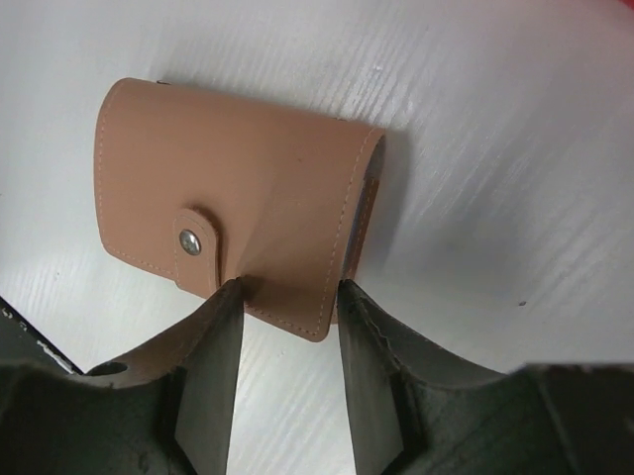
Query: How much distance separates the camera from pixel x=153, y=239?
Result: 6.3 in
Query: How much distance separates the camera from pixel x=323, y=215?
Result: 5.1 in
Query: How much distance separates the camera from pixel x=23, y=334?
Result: 9.9 in
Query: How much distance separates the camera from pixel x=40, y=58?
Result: 7.8 in
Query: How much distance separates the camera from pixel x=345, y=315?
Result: 4.9 in
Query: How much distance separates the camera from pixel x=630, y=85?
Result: 4.7 in
